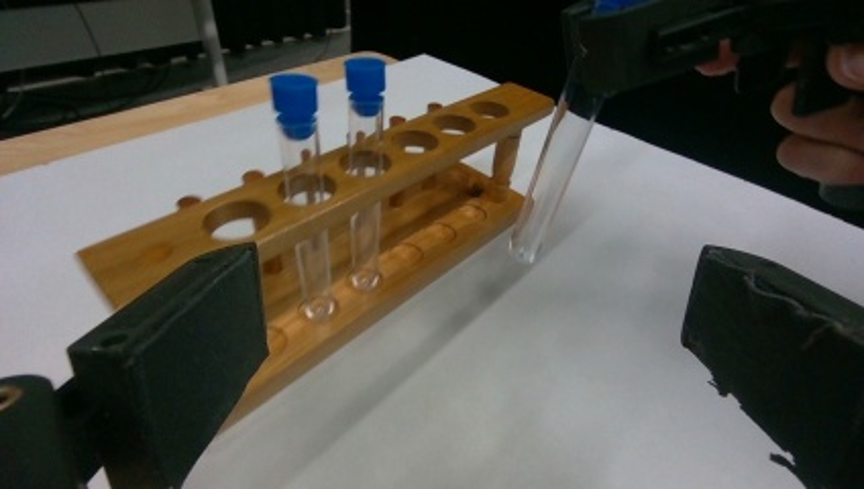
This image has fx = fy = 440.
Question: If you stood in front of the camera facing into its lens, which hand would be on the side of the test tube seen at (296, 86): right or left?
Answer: right

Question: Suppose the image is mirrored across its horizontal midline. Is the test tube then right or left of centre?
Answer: left

